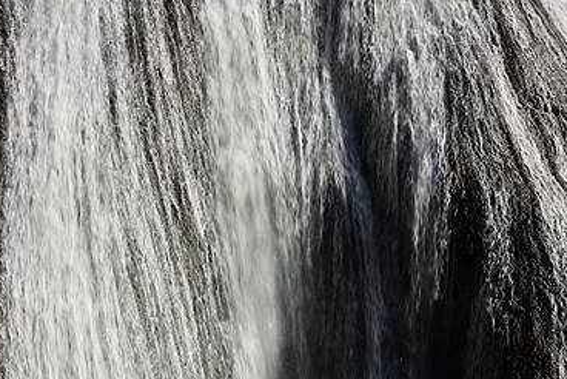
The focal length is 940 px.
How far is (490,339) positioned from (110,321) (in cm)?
417

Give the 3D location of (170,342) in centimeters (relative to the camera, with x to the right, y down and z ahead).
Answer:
(-124, 168, 1027)

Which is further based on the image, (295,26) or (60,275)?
(295,26)

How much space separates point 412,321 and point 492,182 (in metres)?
1.90

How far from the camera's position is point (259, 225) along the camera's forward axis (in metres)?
11.3

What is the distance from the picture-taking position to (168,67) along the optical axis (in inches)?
439

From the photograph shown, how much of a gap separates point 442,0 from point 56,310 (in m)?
6.24

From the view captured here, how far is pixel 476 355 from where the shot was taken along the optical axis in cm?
1037

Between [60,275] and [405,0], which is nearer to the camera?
[60,275]

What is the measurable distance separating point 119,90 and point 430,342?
460 centimetres

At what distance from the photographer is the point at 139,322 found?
33.4ft

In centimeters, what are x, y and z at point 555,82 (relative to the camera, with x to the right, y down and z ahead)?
(352, -139, 1198)

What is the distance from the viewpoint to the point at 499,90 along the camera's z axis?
11.6 m

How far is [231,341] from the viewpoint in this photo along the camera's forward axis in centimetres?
1079

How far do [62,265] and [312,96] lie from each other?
12.1 feet

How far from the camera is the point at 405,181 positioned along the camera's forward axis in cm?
1108

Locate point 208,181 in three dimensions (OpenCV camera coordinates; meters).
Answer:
(-0.87, -0.10, 11.08)

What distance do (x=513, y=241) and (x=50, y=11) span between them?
5941 millimetres

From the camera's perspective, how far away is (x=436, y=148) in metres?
11.1

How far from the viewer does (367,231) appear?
440 inches

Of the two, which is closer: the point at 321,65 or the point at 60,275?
the point at 60,275
